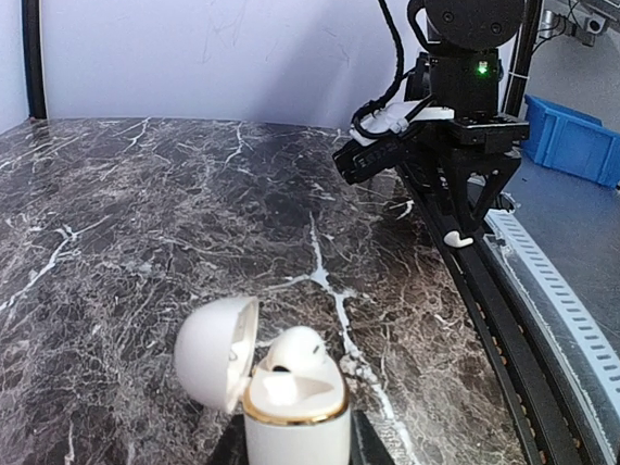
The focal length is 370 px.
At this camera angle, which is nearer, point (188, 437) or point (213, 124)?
point (188, 437)

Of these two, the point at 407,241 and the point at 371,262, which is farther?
the point at 407,241

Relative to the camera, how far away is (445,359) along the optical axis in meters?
0.22

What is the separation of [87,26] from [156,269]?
2.119 feet

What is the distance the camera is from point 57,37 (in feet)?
1.93

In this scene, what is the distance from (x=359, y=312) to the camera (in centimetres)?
25.1

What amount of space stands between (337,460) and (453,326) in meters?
0.21

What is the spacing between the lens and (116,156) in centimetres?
44.2

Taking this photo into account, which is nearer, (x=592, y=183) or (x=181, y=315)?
(x=181, y=315)

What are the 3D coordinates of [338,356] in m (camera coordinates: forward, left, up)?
(0.214, -0.017, -0.074)

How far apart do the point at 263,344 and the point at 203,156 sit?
0.32 meters

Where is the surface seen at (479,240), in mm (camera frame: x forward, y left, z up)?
(351, -171, -8)

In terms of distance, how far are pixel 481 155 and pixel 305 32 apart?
0.49 m

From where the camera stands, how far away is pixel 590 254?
348mm

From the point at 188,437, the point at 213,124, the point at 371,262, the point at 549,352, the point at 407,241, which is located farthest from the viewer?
the point at 213,124

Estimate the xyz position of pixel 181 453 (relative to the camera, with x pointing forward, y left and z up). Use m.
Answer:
(0.148, 0.060, -0.105)

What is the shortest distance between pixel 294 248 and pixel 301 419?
24.6cm

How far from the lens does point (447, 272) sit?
302 millimetres

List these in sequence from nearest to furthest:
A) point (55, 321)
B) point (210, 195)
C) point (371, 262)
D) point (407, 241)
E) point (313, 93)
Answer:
point (55, 321)
point (371, 262)
point (407, 241)
point (210, 195)
point (313, 93)

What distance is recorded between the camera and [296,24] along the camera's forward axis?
606mm

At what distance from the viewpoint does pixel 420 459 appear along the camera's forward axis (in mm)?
159

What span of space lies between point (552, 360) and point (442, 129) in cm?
18.9

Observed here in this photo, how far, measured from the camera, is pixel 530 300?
0.27 m
